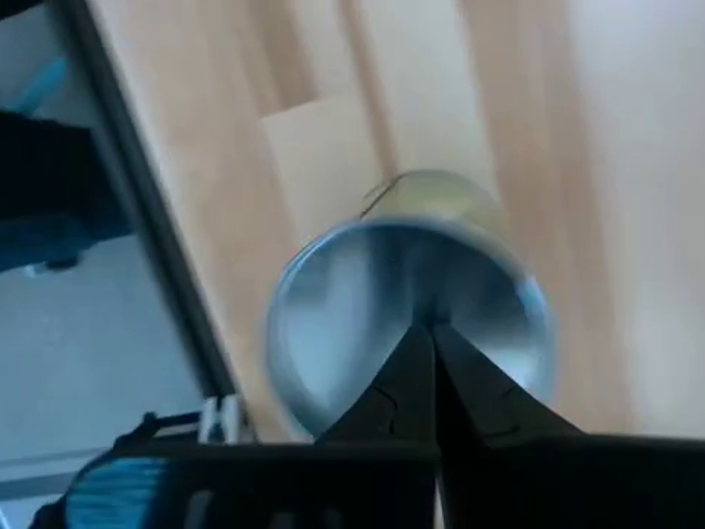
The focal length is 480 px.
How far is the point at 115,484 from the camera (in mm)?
36

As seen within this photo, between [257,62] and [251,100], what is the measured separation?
0.046ft

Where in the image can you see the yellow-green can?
[409,309]

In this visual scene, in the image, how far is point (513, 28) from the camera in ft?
0.522

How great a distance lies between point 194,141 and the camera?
0.194 metres

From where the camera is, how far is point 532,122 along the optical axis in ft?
0.542

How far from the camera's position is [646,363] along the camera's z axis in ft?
0.583

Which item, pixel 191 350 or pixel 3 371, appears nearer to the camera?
pixel 191 350

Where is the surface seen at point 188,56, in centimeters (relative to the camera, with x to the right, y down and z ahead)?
(-6.3, -8.1, 18.6)

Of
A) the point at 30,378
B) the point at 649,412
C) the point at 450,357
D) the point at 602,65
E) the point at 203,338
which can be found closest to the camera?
the point at 450,357

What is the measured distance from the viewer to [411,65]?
169mm

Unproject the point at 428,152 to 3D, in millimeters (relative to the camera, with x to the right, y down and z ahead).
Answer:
(28, -42, 176)

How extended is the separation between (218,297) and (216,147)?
0.210ft

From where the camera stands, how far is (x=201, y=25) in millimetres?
181

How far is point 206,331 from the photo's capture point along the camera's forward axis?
21.5 centimetres

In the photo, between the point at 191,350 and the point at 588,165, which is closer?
the point at 588,165

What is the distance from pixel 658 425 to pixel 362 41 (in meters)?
0.188

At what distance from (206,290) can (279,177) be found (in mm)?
61
